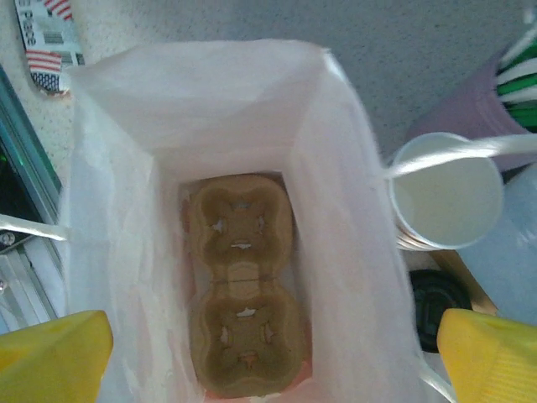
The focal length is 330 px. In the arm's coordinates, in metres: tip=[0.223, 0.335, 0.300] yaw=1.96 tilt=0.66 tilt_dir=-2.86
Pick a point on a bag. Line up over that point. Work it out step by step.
Bag: at (202, 93)
Where the gripper would land: (254, 286)
Error right in the picture ≈ -0.030 m
Error up in the picture ≈ 0.103 m
Picture right, in the arm's axes = (cos(yaw), sin(yaw)) = (cos(1.96), sin(1.96)) = (-0.379, 0.925)
Picture up, in the arm's axes = (-sin(yaw), cos(yaw)) = (-0.925, -0.379)
Move = error right × picture right + error up × picture up = -0.030 × (-0.379, 0.925) + 0.103 × (-0.925, -0.379) = (-0.084, -0.067) m
Target = tip + move = (0.223, 0.335) + (-0.084, -0.067) = (0.139, 0.268) m
Length of the move = √((-0.084)² + (-0.067)²) = 0.107 m
Lined up to begin with (within 0.02 m)? 0.107 ≥ 0.02, so no
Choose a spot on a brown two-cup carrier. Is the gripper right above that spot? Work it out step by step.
Brown two-cup carrier: at (243, 327)
Where the gripper would land: (254, 286)
Error right in the picture ≈ -0.011 m
Error up in the picture ≈ -0.043 m
Picture right, in the arm's axes = (cos(yaw), sin(yaw)) = (cos(1.96), sin(1.96)) = (-0.379, 0.925)
Picture up, in the arm's axes = (-sin(yaw), cos(yaw)) = (-0.925, -0.379)
Move = error right × picture right + error up × picture up = -0.011 × (-0.379, 0.925) + (-0.043) × (-0.925, -0.379) = (0.044, 0.006) m
Target = tip + move = (0.223, 0.335) + (0.044, 0.006) = (0.267, 0.341) m
Length of the move = √(0.044² + 0.006²) = 0.044 m
Lined up (within 0.02 m)? 0.044 ≥ 0.02, so no
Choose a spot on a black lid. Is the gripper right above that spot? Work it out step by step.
Black lid: at (435, 298)
Where the gripper would land: (254, 286)
Error right in the picture ≈ 0.197 m
Error up in the picture ≈ -0.017 m
Picture right, in the arm's axes = (cos(yaw), sin(yaw)) = (cos(1.96), sin(1.96)) = (-0.379, 0.925)
Picture up, in the arm's axes = (-sin(yaw), cos(yaw)) = (-0.925, -0.379)
Move = error right × picture right + error up × picture up = 0.197 × (-0.379, 0.925) + (-0.017) × (-0.925, -0.379) = (-0.059, 0.189) m
Target = tip + move = (0.223, 0.335) + (-0.059, 0.189) = (0.164, 0.524) m
Length of the move = √((-0.059)² + 0.189²) = 0.198 m
Lined up (within 0.02 m)? 0.198 ≥ 0.02, so no
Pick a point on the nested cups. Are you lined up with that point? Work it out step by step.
Nested cups: at (445, 202)
Where the gripper would land: (254, 286)
Error right in the picture ≈ 0.150 m
Error up in the picture ≈ 0.067 m
Picture right, in the arm's axes = (cos(yaw), sin(yaw)) = (cos(1.96), sin(1.96)) = (-0.379, 0.925)
Picture up, in the arm's axes = (-sin(yaw), cos(yaw)) = (-0.925, -0.379)
Move = error right × picture right + error up × picture up = 0.150 × (-0.379, 0.925) + 0.067 × (-0.925, -0.379) = (-0.119, 0.113) m
Target = tip + move = (0.223, 0.335) + (-0.119, 0.113) = (0.104, 0.448) m
Length of the move = √((-0.119)² + 0.113²) = 0.164 m
Lined up (within 0.02 m)? 0.164 ≥ 0.02, so no
